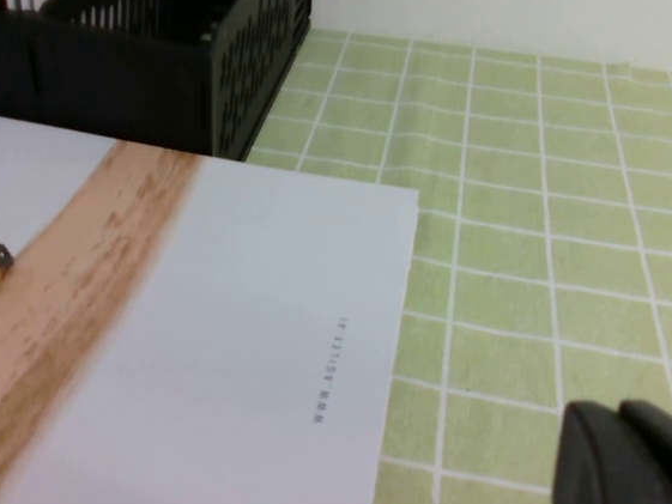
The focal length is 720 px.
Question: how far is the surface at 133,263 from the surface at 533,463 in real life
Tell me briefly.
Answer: It comes to 0.179 meters.

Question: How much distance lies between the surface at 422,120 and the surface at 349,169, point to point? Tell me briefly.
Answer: 0.081 meters

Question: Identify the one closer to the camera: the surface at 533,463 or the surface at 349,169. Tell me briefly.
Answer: The surface at 533,463, by the look of it.

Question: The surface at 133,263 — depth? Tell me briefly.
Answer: Roughly 0.292 meters from the viewpoint.

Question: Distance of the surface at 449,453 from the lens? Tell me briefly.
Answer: Depth: 0.292 meters.

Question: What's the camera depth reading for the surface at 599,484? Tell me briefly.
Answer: It's 0.090 meters away.

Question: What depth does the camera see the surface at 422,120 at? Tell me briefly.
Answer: About 0.491 meters from the camera.

